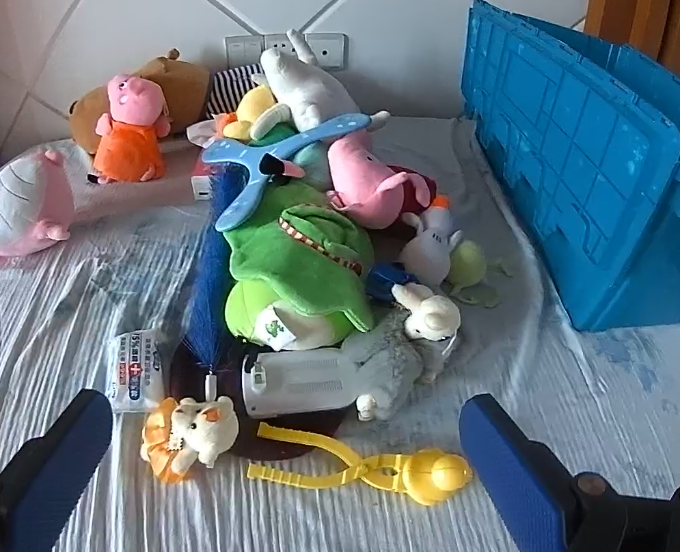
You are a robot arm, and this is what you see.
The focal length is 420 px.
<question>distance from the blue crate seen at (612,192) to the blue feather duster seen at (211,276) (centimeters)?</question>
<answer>~44.1 cm</answer>
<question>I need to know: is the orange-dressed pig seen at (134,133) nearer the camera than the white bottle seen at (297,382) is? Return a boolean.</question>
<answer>false</answer>
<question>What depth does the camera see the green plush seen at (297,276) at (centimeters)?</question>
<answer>Roughly 37.2 cm from the viewpoint.</answer>
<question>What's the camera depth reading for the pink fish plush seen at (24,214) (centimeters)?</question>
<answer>It's 45.3 cm away.</answer>
